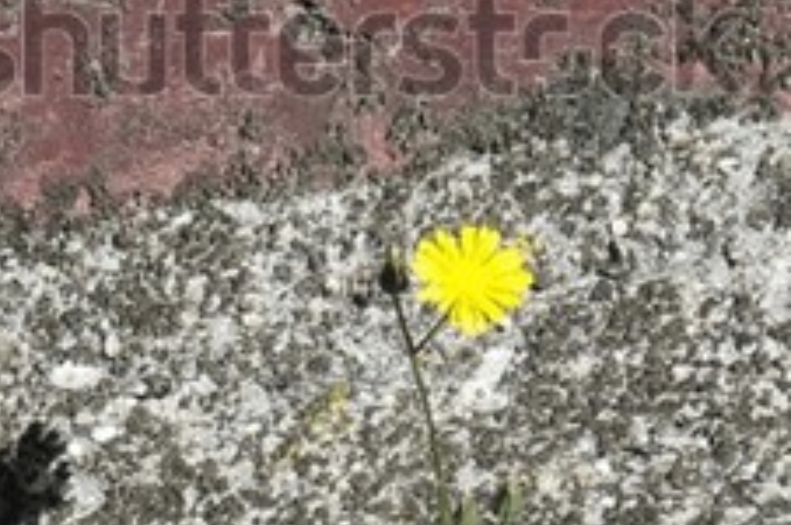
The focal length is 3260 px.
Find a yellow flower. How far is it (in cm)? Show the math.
Pixel: (470, 274)
Edges: (414, 264), (530, 285)
Size in the image = sqrt((530 - 414)**2 + (285 - 264)**2) = 118 px
Actual size ~ 2.9 cm
Distance = focal length * actual size / size in the image = 3260 * 2.9 / 118 = 80.1 cm
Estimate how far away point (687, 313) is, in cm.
83.9
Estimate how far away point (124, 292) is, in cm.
83.7
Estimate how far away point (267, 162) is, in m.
0.835
